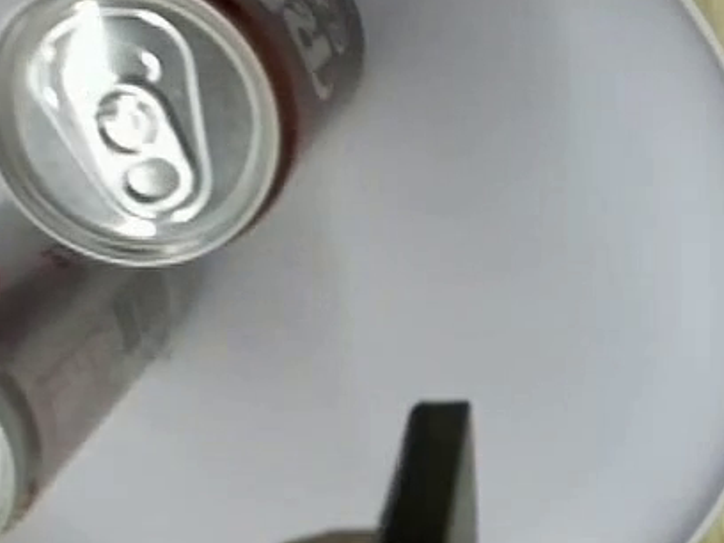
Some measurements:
Looking through the camera, the point at column 215, row 346 is about 0.375 meters away.
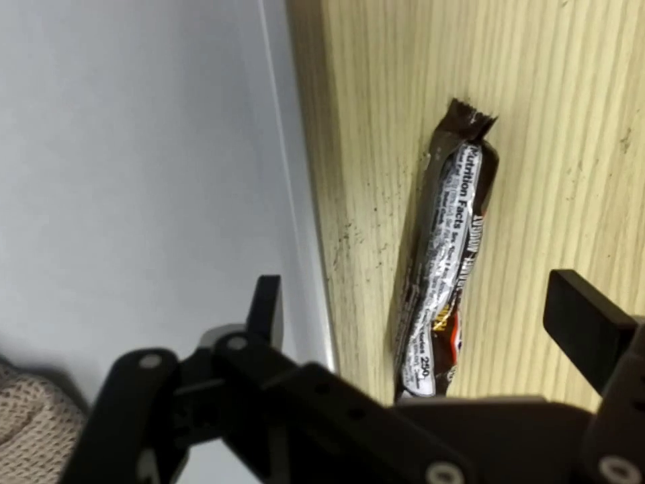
Looking through the camera, the point at column 89, row 462 is about 0.079 meters away.
